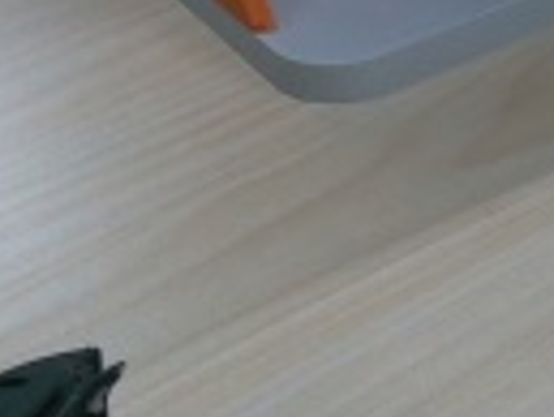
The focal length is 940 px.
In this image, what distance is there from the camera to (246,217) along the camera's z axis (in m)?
0.226

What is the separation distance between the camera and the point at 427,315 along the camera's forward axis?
0.635 ft

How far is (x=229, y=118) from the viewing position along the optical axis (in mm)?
260

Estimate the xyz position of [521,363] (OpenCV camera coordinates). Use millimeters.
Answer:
(49, 31, 181)

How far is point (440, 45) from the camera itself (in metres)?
0.267

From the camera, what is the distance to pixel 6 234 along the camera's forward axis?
23.1 centimetres

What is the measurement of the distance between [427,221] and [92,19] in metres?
0.143

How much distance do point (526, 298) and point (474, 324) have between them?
0.54 inches

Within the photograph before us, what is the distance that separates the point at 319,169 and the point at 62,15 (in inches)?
4.74

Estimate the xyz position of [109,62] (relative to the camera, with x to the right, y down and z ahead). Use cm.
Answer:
(-4.8, -4.2, 28.9)

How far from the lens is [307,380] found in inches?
7.23

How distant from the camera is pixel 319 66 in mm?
260

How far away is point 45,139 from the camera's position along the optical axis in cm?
26.0

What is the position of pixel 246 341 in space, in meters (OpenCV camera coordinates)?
(-0.006, 0.028, 0.194)

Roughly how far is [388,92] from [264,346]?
0.321ft

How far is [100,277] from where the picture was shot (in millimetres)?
215
